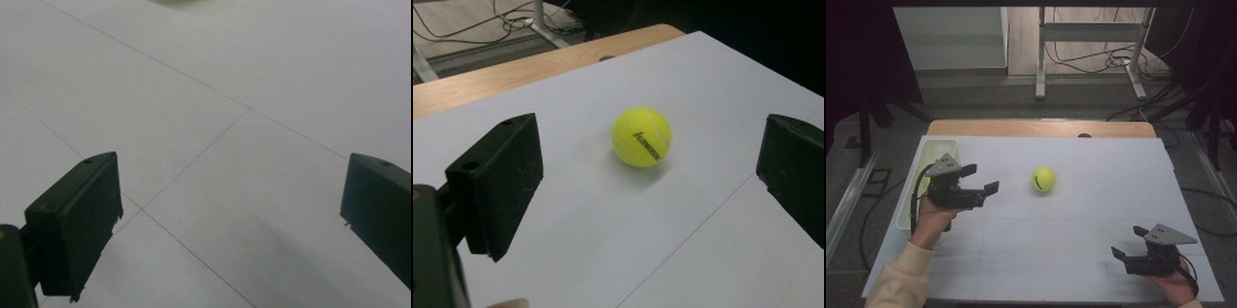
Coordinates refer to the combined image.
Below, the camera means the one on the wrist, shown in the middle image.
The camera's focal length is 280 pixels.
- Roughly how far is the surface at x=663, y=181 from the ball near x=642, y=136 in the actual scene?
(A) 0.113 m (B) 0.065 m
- B
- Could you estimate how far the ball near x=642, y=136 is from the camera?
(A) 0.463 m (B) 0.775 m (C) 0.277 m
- C
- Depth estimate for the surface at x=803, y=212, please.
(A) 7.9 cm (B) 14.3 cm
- A
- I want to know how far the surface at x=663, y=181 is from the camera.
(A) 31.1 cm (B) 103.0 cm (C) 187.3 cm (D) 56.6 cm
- A
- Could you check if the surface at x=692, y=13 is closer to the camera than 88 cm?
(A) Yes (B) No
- B
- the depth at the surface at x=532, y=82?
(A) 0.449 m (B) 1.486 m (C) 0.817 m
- A
